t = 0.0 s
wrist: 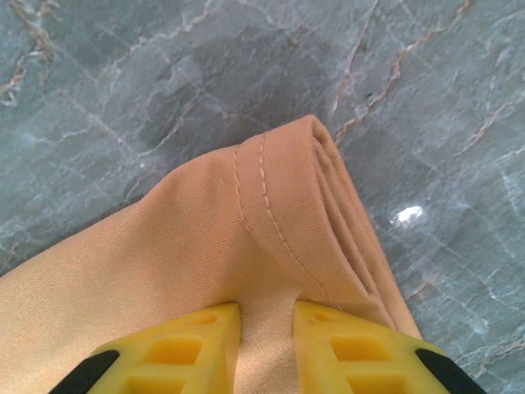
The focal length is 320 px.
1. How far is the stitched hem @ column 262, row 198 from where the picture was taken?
Approx. 0.07 m
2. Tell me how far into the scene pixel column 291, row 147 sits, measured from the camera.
Approx. 0.07 m
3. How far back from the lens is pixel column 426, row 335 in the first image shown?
Approx. 0.10 m
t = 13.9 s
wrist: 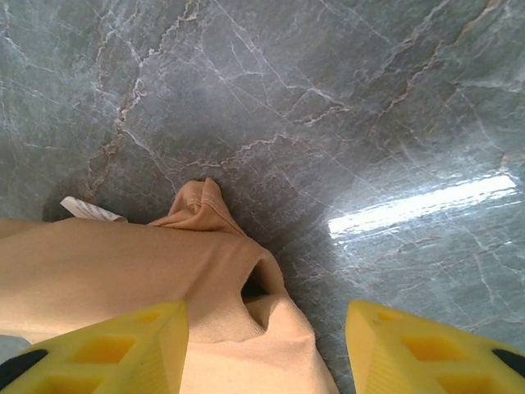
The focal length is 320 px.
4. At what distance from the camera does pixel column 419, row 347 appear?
Approx. 0.07 m
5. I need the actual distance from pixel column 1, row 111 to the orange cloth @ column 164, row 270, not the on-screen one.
Approx. 0.13 m
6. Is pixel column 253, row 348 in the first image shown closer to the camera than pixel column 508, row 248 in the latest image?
Yep
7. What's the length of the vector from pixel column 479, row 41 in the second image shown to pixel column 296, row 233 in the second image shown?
Approx. 0.09 m
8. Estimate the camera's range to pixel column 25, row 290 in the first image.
Approx. 0.08 m
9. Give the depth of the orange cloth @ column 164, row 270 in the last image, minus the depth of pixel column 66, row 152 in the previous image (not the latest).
0.05 m
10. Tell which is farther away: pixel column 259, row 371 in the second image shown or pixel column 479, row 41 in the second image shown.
Pixel column 259, row 371 in the second image shown
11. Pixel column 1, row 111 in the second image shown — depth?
Approx. 0.16 m
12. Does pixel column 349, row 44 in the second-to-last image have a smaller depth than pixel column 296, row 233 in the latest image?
Yep
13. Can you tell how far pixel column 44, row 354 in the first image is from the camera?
Approx. 0.09 m
